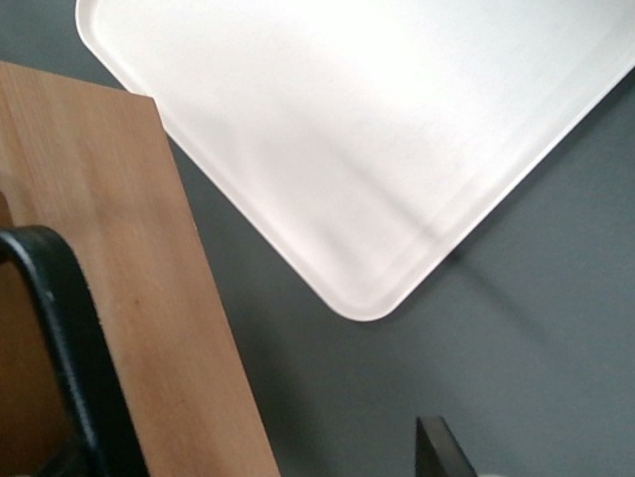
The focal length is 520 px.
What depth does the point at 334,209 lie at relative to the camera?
0.374 meters

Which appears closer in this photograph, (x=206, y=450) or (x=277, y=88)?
(x=206, y=450)

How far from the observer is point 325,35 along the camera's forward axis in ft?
1.194

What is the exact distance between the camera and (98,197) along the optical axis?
0.638 feet

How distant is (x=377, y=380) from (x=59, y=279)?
291 mm

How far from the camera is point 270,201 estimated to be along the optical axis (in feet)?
1.297

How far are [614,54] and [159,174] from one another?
0.846ft

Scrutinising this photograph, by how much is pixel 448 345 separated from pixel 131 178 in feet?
0.784

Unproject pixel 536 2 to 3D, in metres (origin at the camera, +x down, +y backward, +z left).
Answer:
(-0.139, -0.311, -0.129)

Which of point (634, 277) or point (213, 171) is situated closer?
point (634, 277)

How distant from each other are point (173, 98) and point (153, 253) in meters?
0.255

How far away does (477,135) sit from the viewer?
0.331 meters

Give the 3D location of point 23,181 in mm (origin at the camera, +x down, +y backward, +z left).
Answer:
(-20, -170, 100)

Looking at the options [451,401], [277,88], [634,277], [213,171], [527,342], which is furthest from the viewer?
[213,171]

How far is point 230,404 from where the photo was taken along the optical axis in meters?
0.207

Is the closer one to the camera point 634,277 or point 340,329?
point 634,277

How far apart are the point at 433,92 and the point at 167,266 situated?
21.6 cm

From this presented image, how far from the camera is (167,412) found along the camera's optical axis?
0.594ft

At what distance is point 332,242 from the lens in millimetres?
377

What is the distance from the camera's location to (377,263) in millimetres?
365

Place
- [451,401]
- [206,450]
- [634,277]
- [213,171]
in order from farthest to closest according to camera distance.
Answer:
[213,171] > [451,401] > [634,277] > [206,450]

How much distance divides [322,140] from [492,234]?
0.133 m

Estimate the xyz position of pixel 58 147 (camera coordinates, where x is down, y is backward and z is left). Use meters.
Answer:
(-0.034, -0.188, 0.097)
